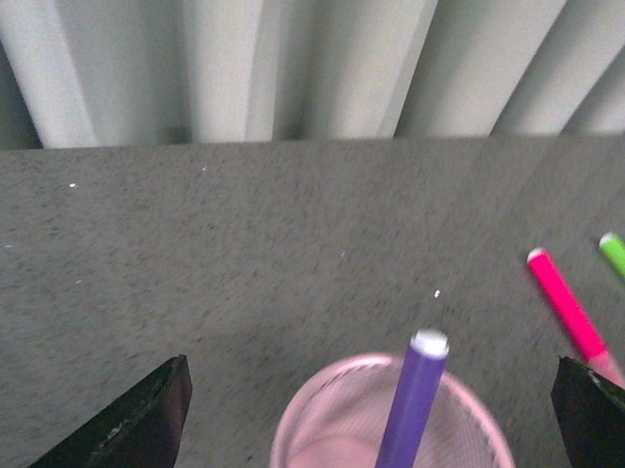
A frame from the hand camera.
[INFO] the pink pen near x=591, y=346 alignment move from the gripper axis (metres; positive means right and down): [0.198, 0.150]
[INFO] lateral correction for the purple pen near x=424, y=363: right
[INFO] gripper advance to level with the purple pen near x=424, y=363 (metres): 0.049
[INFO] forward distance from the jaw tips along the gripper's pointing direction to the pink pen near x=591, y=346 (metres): 0.199
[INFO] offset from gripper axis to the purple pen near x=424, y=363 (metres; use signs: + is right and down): [0.027, 0.038]
